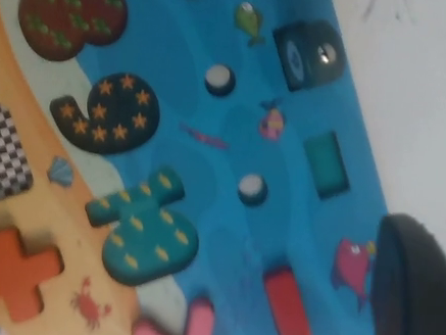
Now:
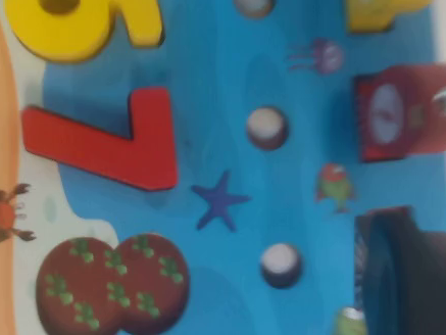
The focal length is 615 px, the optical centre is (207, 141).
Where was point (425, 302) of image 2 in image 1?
on the gripper
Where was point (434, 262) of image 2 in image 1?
on the gripper
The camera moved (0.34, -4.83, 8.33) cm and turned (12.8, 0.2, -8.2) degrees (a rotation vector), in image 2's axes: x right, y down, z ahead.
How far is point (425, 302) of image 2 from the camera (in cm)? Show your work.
In image 1: it moves with the camera, so can't triangulate
Depth by eye ≈ 8.1 cm
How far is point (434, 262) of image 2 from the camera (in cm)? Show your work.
In image 1: it moves with the camera, so can't triangulate
Depth by eye ≈ 9.2 cm
